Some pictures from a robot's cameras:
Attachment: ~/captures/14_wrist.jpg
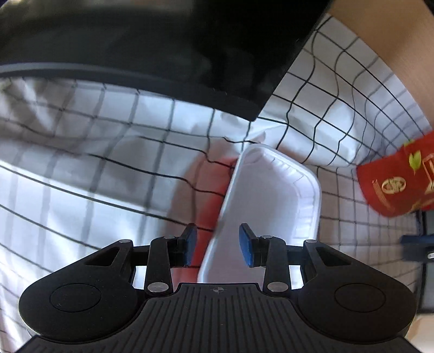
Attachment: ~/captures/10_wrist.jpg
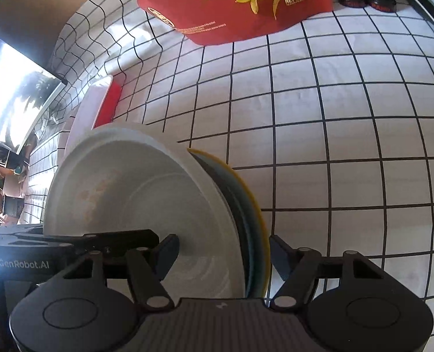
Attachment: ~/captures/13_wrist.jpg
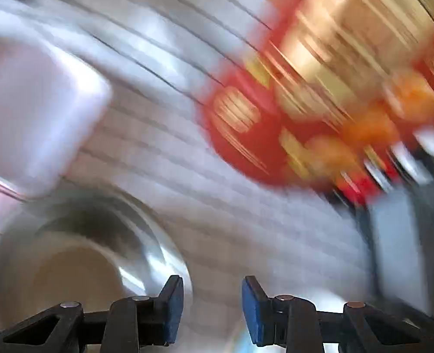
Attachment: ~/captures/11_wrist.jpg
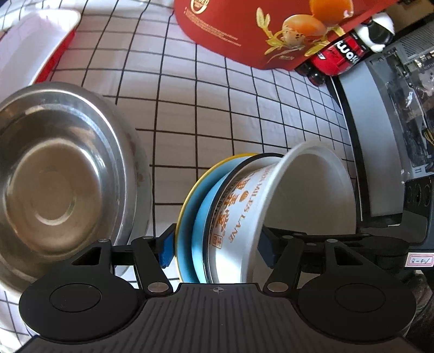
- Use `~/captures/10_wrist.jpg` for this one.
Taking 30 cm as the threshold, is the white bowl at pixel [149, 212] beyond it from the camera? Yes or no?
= no
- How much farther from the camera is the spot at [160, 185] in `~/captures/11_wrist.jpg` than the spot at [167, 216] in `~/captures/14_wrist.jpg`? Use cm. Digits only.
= 4.1
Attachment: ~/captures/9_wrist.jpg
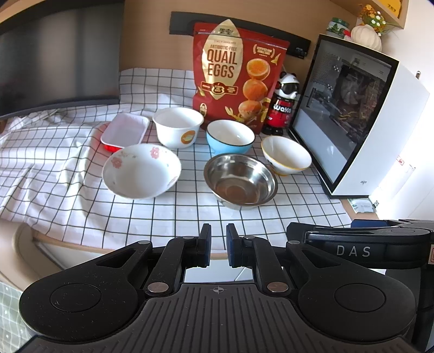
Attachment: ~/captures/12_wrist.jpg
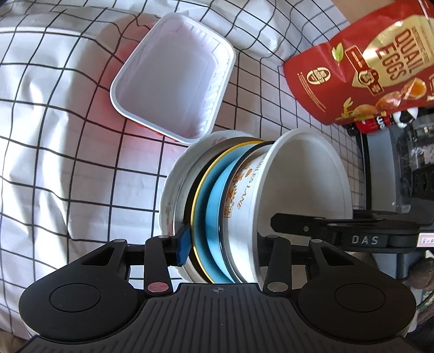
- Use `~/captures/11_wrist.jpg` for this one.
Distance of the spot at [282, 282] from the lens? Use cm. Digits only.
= 6.4
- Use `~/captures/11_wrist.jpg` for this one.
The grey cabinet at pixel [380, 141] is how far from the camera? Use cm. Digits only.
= 29.3
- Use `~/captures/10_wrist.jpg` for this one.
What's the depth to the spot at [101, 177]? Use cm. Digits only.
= 12.8
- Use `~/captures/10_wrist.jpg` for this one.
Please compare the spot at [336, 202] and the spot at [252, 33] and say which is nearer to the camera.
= spot at [336, 202]
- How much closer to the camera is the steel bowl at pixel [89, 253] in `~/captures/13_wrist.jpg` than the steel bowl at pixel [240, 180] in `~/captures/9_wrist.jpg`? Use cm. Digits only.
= 23.6
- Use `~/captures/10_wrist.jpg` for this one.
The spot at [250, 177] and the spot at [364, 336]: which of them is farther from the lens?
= spot at [250, 177]
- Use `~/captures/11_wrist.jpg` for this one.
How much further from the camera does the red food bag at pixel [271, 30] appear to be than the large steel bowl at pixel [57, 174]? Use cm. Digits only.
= 6.5
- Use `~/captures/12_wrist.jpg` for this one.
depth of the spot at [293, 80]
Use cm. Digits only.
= 33.7
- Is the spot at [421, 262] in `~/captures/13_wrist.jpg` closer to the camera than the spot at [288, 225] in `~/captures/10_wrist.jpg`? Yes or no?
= no
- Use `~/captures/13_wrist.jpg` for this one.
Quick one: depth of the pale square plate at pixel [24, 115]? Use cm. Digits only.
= 30.7
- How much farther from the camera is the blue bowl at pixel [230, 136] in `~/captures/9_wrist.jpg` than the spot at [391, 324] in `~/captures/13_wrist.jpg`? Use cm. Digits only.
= 52.7
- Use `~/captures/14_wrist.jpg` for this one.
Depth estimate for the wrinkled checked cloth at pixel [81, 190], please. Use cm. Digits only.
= 14.0
